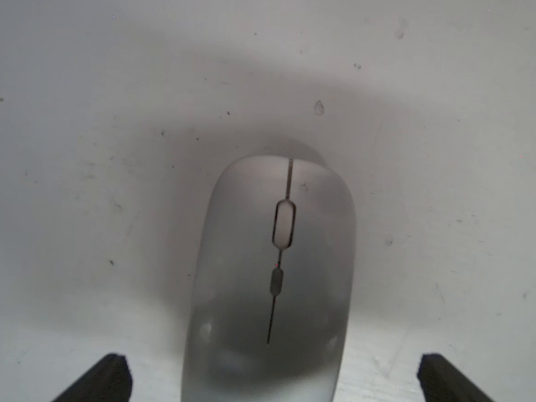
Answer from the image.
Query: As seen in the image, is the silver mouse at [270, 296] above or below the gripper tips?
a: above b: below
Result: a
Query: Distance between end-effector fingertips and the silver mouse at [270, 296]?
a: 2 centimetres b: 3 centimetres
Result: a
